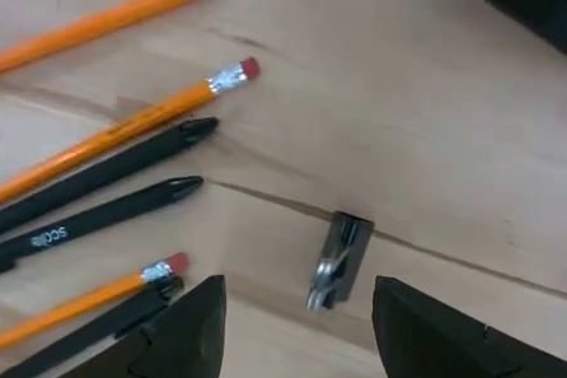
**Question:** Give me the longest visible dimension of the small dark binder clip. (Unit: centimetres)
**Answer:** Roughly 3.7 centimetres at its longest.

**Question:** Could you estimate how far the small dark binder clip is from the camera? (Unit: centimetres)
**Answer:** Looks like 15.4 centimetres.

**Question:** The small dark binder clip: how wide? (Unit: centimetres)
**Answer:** It's about 1.5 centimetres across.

